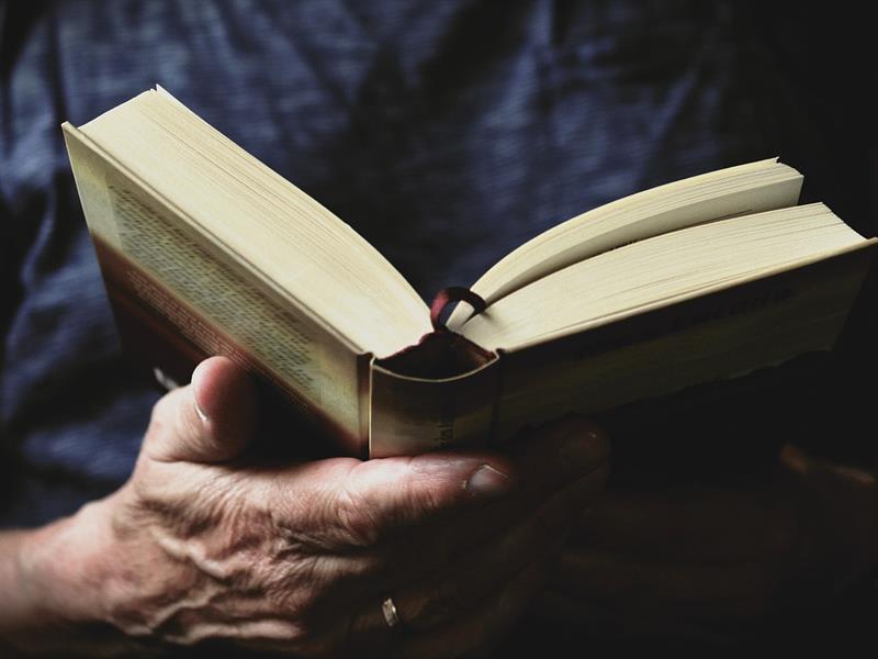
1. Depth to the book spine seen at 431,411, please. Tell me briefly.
Somewhere near 0.400 metres.
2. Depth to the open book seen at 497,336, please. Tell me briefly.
Somewhere near 0.400 metres.
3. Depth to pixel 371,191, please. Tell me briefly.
Somewhere near 0.599 metres.
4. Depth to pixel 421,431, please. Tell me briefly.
Somewhere near 0.410 metres.
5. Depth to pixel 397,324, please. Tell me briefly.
Somewhere near 0.401 metres.
